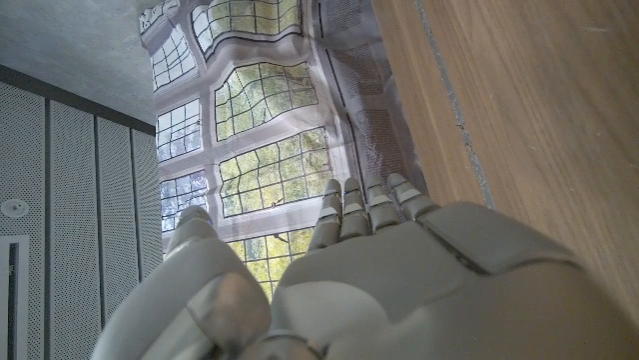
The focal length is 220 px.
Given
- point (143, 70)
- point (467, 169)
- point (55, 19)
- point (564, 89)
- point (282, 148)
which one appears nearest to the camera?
point (564, 89)

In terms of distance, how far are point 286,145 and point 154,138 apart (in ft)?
5.041

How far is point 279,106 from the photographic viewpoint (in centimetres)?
59.6

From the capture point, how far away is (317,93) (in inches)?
23.82

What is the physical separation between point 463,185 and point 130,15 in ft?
4.349

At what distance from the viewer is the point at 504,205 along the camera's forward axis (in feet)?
0.844

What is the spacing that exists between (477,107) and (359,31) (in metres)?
0.524

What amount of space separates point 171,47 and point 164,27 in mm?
68

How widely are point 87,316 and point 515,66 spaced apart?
168.8 centimetres

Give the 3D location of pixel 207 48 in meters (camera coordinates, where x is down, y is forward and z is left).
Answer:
(-0.403, 0.709, 0.343)

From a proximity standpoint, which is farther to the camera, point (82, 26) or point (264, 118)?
point (82, 26)

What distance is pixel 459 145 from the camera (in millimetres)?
327

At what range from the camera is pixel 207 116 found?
719mm

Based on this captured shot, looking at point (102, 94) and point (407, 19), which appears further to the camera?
point (102, 94)

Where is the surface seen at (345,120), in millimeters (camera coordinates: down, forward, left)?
(-155, 573, -81)

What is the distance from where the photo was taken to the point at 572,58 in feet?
0.476

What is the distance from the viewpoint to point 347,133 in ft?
1.841

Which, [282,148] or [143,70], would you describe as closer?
[282,148]

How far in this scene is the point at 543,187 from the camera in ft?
0.638

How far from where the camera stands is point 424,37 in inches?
13.93

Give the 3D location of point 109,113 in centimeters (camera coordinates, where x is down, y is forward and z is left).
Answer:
(-41.4, 138.3, 127.9)

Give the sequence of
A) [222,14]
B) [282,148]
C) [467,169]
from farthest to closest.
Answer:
[222,14], [282,148], [467,169]

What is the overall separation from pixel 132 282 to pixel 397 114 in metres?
1.626
